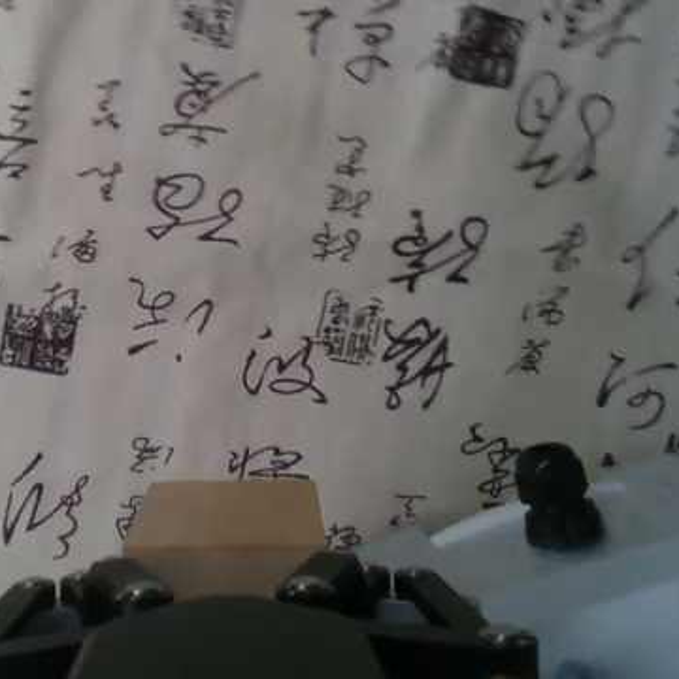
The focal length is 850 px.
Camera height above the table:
376 millimeters
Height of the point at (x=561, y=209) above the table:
0 millimeters
